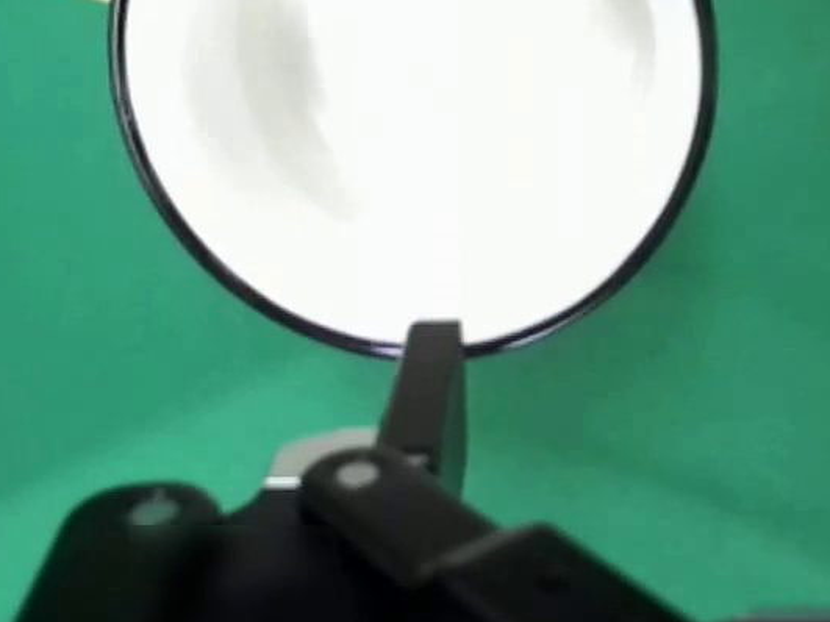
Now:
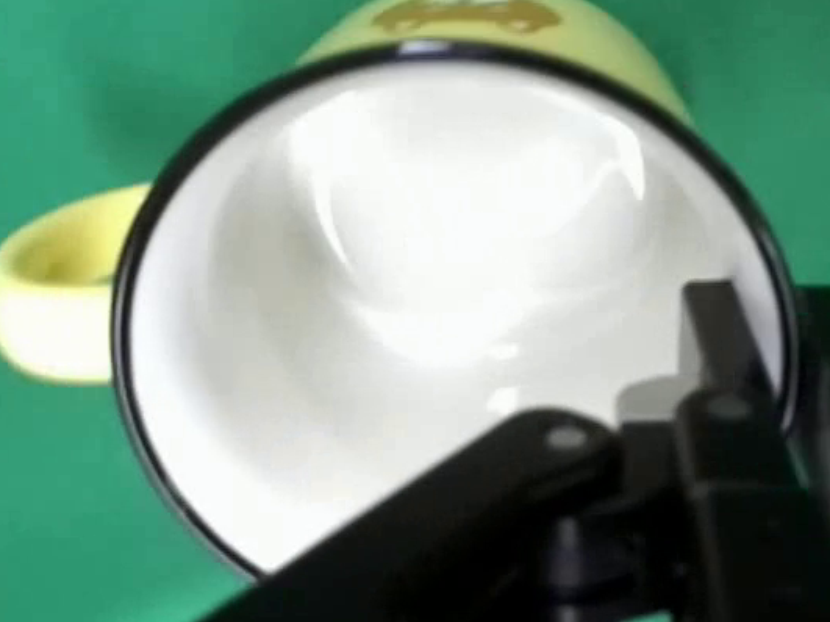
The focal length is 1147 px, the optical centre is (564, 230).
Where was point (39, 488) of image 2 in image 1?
out of view
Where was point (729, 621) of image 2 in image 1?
on the gripper
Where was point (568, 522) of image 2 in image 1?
on the gripper
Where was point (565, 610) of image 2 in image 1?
on the gripper
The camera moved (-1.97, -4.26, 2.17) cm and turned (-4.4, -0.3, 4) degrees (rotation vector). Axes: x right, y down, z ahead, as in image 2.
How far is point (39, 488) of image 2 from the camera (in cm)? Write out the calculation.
In image 1: out of view, so can't triangulate
Depth by eye ≈ 26.7 cm
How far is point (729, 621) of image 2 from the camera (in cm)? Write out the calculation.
In image 1: it moves with the camera, so can't triangulate
Depth by eye ≈ 8.6 cm
